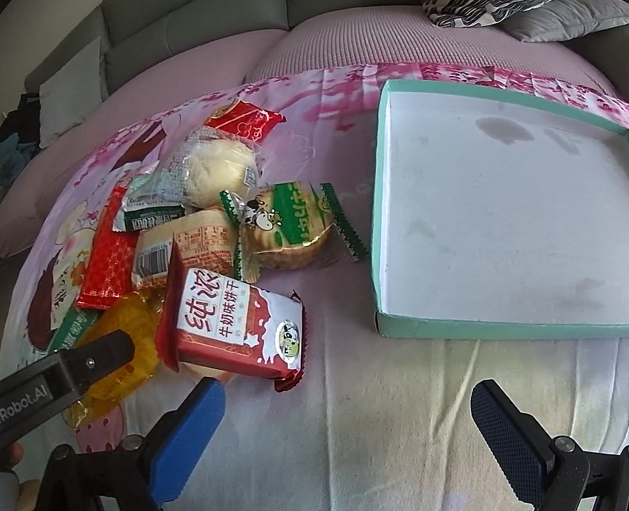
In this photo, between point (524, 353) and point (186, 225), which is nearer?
point (524, 353)

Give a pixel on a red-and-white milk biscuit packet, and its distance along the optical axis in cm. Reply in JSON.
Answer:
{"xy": [239, 324], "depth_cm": 13.2}

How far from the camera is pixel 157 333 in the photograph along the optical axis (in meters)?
0.11

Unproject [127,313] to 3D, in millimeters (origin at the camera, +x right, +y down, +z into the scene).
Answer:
(-115, 31, 153)

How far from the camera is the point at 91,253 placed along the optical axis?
0.19 metres

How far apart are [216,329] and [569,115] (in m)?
0.36

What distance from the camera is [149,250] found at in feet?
0.59

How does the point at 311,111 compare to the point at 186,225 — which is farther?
the point at 311,111

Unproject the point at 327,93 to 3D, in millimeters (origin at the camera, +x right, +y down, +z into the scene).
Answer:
(10, -187, 305)

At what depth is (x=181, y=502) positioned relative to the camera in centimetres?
11.4

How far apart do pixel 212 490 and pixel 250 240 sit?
0.467 ft

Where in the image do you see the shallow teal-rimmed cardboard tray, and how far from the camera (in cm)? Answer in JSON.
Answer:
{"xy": [547, 327], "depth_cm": 10.5}

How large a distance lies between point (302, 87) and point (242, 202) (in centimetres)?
22.7

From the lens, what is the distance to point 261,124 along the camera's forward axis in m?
0.26

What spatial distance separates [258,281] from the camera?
0.18 m

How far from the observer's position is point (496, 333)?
0.12 meters

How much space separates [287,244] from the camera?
0.532 feet

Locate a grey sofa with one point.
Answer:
(195, 6)

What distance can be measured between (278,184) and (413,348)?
124mm

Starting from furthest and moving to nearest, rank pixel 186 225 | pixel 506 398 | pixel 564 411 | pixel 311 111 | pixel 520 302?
pixel 311 111, pixel 186 225, pixel 520 302, pixel 564 411, pixel 506 398
